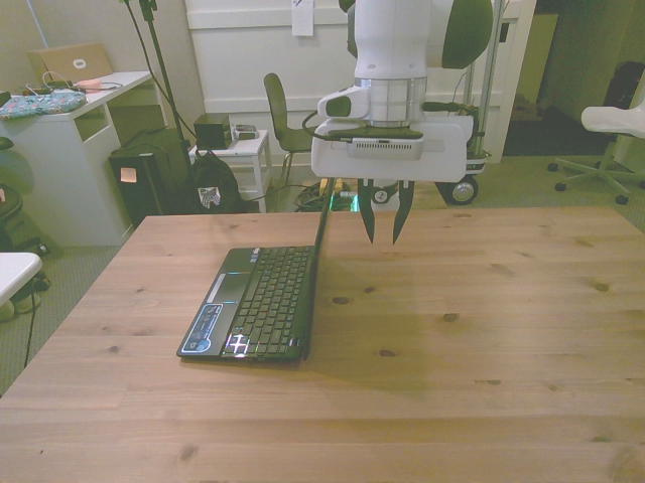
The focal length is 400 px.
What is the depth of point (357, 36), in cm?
44.7
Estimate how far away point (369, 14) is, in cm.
42.1
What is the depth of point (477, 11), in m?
0.469
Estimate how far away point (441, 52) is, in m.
0.502
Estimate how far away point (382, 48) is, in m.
0.430
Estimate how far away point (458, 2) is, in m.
0.474
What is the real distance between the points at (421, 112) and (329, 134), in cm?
11.6
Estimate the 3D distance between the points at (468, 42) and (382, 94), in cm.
14.0
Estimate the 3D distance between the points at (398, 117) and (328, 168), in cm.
11.7
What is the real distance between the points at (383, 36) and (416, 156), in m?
0.145
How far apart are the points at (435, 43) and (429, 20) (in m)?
0.071
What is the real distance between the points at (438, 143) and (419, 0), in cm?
15.6
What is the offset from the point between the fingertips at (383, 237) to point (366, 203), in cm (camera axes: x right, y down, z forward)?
-2.9, -4.7, -3.1
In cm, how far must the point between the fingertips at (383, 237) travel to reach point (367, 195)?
7.4
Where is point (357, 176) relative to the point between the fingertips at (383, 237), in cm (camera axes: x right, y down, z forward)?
-4.2, -8.2, -4.6
